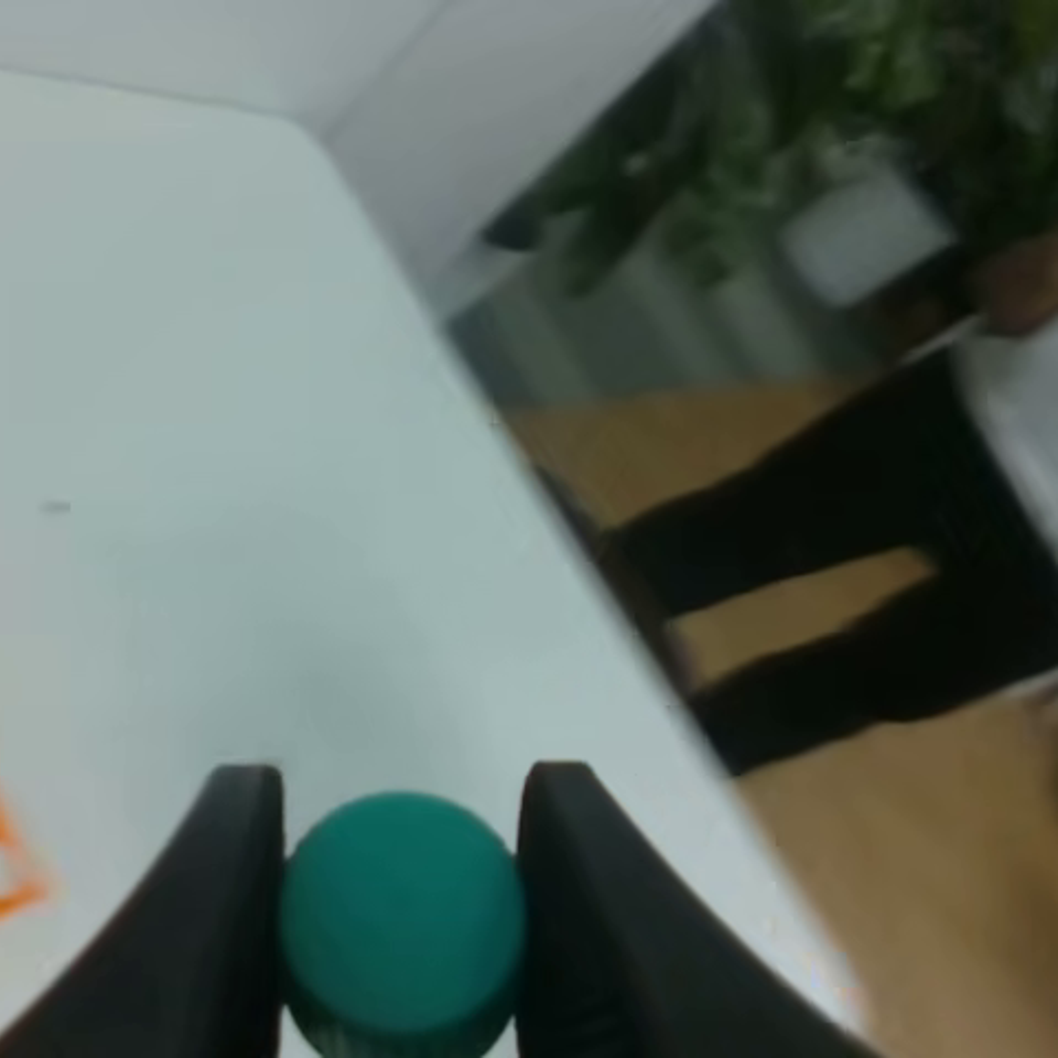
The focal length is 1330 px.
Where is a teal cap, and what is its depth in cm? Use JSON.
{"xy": [404, 915], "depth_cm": 10.8}
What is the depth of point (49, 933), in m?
0.415
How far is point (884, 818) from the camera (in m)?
2.755
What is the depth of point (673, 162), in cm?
179.2
